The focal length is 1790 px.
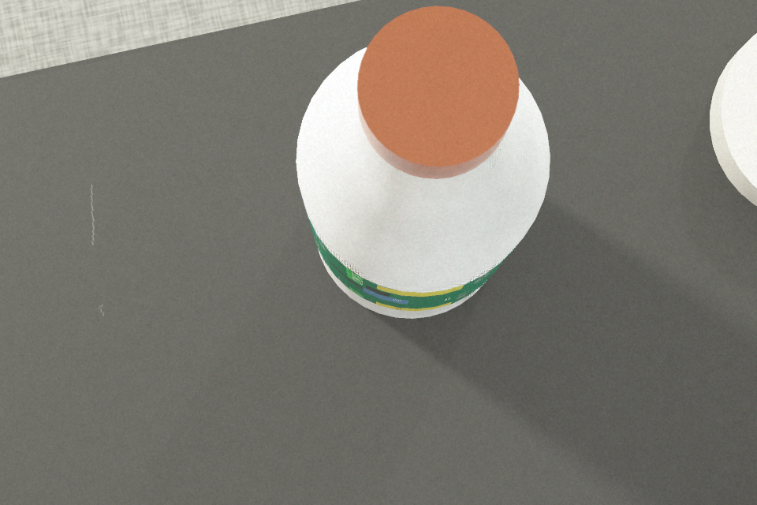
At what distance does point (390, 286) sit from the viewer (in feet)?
1.428

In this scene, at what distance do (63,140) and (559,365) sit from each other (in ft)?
0.559

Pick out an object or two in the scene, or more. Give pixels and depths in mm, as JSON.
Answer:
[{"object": "bottle", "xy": [422, 163], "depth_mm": 329}]

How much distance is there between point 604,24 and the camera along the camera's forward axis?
56.7 cm

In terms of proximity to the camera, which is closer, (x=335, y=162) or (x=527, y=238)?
(x=335, y=162)

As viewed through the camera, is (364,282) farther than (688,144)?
No

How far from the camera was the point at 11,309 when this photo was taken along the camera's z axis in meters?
0.557

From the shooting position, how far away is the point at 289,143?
0.563 meters

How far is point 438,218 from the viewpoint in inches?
15.29

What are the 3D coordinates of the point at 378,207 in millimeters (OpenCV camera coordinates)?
(0, -10, 390)

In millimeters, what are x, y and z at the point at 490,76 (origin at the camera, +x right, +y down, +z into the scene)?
(21, -33, 331)

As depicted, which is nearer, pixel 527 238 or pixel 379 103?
pixel 379 103

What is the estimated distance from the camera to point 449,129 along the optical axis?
33.0cm

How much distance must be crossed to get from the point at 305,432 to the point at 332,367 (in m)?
0.022

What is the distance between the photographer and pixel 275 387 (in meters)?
0.555

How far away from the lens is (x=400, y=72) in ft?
1.084

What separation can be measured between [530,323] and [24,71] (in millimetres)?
774

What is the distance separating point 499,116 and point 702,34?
254 mm
